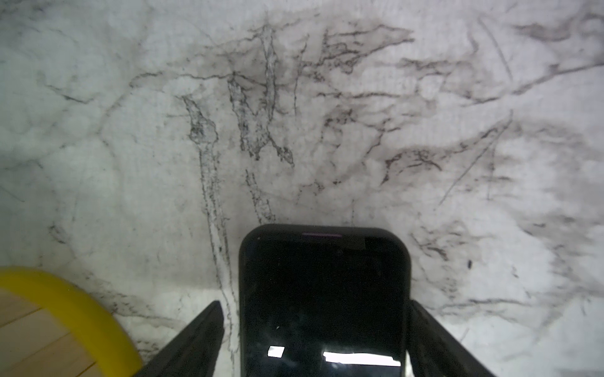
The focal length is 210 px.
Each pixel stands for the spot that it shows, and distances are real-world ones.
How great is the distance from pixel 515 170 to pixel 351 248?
0.08m

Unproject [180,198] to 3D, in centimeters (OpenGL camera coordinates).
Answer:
(-6.6, -0.2, -10.7)

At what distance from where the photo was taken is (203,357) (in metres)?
0.08

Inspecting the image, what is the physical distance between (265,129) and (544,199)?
126mm

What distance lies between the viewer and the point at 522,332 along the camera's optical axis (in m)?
0.10

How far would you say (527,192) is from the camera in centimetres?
9.1

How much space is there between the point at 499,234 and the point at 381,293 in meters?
0.06

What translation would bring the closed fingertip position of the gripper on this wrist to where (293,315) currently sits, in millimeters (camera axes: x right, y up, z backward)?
(-6, -1, -1)

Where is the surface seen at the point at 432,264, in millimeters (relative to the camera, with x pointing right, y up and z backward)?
(56, -31, -98)

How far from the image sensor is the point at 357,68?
9.4cm

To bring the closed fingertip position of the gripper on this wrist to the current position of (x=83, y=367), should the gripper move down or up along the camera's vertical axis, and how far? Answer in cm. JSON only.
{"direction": "down", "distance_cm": 2.4}

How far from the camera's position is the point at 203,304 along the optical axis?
11.1 cm

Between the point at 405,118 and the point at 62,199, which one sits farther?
the point at 62,199

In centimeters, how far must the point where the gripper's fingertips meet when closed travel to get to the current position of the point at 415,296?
5.1

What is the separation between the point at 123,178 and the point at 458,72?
0.17 m

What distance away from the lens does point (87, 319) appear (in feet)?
0.35

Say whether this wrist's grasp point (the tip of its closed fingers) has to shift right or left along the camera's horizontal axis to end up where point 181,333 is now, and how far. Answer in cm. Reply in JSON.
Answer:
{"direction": "left", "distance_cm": 4.3}

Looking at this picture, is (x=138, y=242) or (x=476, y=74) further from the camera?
(x=138, y=242)

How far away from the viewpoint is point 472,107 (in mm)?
91

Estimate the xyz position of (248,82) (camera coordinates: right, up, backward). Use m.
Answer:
(-0.029, 0.049, -0.100)

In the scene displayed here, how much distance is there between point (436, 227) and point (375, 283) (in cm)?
3.7

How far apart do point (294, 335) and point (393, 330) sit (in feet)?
0.14

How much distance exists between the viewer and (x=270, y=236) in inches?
3.58

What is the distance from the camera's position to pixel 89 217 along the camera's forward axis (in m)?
0.11
